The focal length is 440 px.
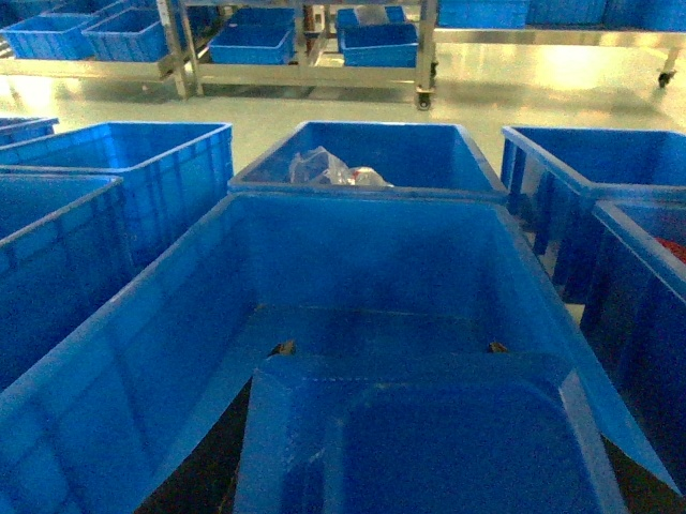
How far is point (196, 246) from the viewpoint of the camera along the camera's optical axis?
41.0 centimetres

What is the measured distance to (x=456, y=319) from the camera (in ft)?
1.797

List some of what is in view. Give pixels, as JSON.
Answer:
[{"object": "clear plastic bag", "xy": [327, 169]}, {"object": "blue bin", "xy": [364, 257]}]

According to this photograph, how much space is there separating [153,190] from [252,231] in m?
0.249

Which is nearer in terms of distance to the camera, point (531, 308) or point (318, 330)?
point (531, 308)

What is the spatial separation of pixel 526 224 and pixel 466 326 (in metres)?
0.312

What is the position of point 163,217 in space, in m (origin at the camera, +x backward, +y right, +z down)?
(-0.715, -0.315, -0.081)

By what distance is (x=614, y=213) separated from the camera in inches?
18.04

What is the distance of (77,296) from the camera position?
50.7 centimetres

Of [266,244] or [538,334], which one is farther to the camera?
[266,244]

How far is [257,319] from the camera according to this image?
55.4 centimetres

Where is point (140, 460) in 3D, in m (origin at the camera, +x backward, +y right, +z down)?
(-0.330, -0.163, 0.150)

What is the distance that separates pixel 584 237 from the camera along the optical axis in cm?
53.2

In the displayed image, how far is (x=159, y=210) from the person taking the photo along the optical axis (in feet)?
2.290

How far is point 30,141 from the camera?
80.6 centimetres

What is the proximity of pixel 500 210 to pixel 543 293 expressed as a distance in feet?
0.580

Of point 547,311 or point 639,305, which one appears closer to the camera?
point 547,311

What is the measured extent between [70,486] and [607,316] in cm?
50.5
